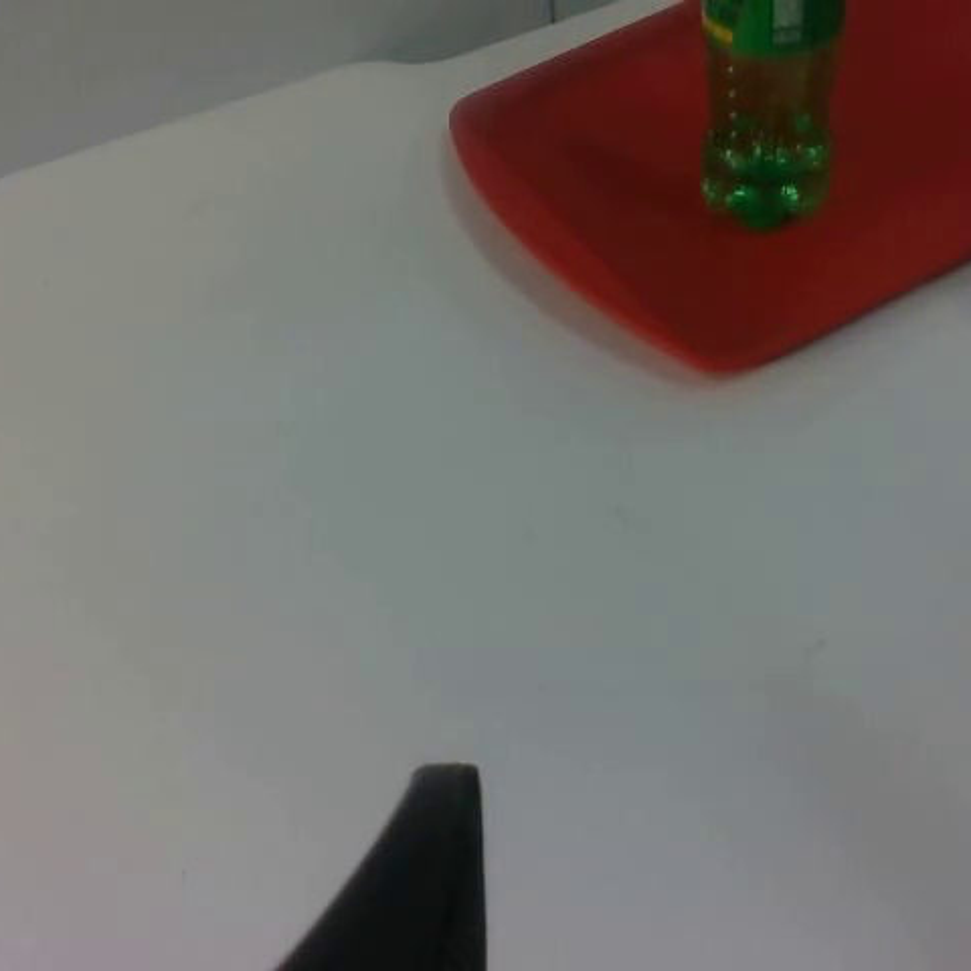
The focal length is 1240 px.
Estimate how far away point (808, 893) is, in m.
0.40
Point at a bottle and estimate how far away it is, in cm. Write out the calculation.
Location: (769, 150)
Edge pixels: (711, 115), (828, 115)
Span in the image = 828 − 711 = 117 px
True span ≈ 5.3 cm
Distance = focal length × true span ÷ span in the image = 1240 × 5.3 ÷ 117 = 56.2 cm
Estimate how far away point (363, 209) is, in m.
0.66
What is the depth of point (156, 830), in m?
0.44
